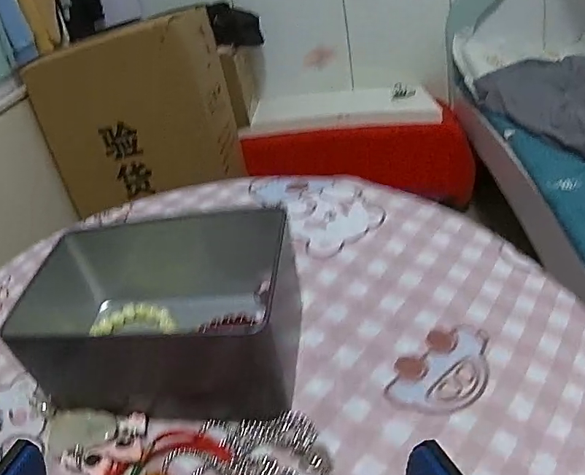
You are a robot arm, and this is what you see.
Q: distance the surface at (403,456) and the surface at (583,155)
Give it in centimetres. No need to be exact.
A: about 111 centimetres
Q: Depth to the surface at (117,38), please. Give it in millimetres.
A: about 909 millimetres
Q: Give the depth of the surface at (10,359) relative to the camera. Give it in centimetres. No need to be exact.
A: about 27 centimetres
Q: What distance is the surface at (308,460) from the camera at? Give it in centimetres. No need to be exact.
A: about 19 centimetres
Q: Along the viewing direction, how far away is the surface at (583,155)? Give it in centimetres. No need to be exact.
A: about 97 centimetres
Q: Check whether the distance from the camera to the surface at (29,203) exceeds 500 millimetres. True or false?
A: true
